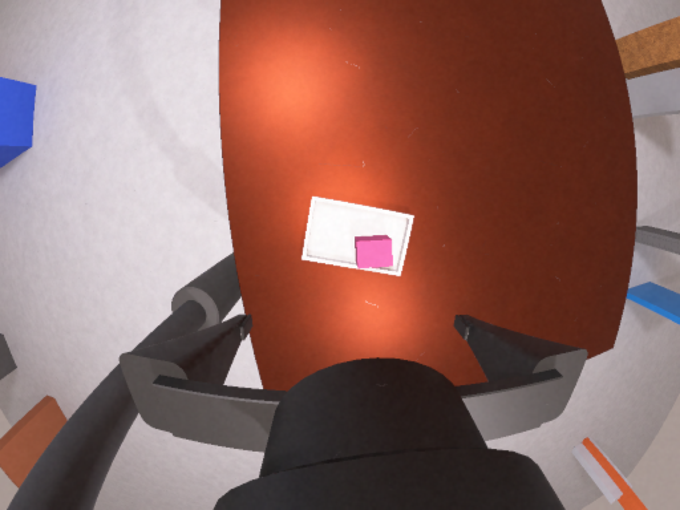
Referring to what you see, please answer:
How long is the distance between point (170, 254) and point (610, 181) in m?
1.451

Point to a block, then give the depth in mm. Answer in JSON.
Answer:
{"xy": [373, 251], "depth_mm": 386}

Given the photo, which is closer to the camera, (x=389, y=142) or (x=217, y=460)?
(x=389, y=142)

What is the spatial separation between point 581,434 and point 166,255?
3.133m

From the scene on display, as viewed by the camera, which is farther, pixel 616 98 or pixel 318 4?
pixel 616 98

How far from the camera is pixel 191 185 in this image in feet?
3.374

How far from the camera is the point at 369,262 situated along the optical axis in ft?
1.275

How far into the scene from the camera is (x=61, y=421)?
129.1cm

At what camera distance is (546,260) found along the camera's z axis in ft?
1.454

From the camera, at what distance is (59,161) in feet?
3.143

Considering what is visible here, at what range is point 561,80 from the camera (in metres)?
0.367

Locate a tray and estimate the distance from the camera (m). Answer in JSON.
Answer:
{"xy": [348, 223], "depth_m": 0.418}

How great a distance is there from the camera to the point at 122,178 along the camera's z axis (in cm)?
100.5

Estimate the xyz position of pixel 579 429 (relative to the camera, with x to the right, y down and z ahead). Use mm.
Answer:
(1918, 1397, 1474)

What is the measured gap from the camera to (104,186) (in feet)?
3.304

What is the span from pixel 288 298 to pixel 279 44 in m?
0.395

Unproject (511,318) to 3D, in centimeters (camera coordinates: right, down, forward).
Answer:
(31.7, 11.6, 46.6)

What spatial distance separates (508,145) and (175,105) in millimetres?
1171

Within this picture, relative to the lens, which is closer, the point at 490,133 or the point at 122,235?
the point at 490,133
